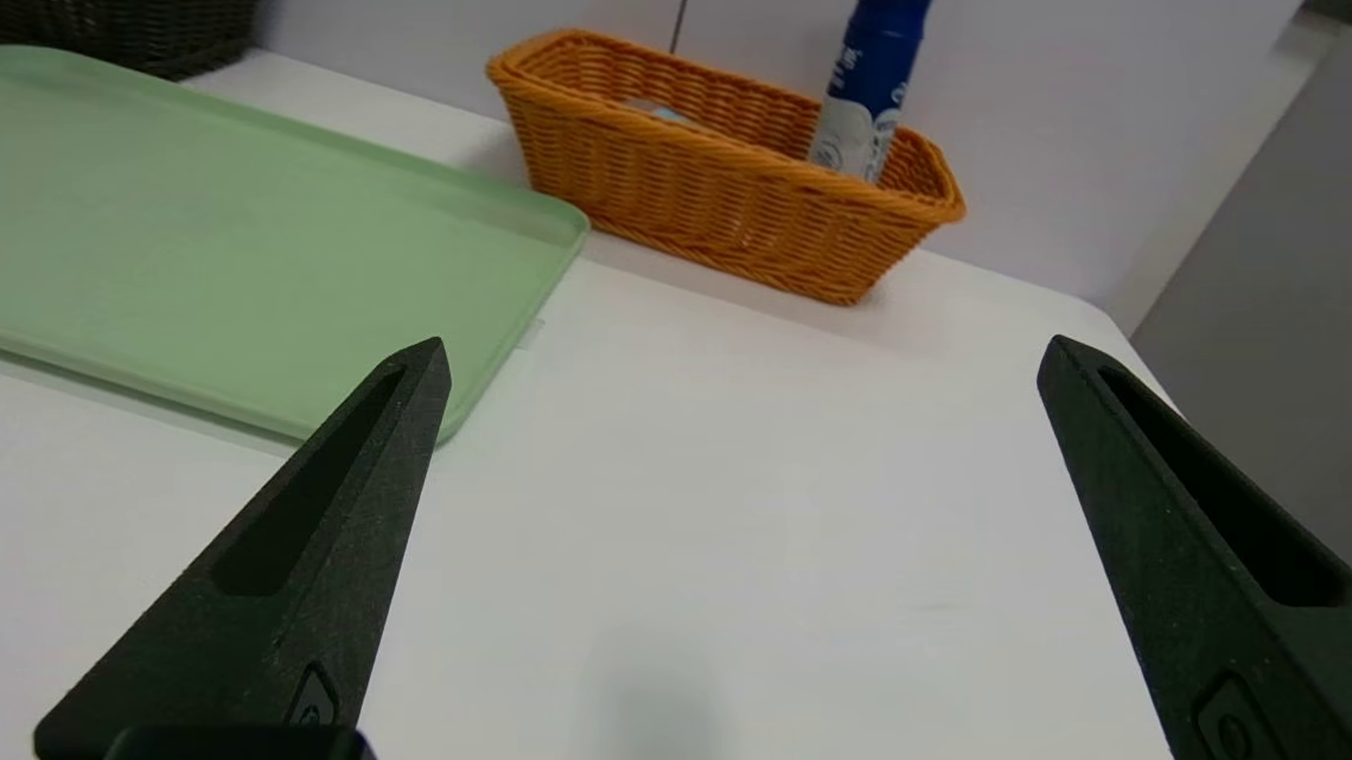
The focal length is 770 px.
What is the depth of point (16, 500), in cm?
23.0
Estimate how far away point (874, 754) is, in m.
0.232
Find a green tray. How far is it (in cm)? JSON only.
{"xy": [176, 243], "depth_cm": 36.0}
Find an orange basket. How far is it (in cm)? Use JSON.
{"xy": [708, 190], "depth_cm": 45.2}
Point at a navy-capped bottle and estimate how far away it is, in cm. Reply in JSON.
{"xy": [872, 71], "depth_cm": 45.5}
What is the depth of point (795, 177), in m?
0.422
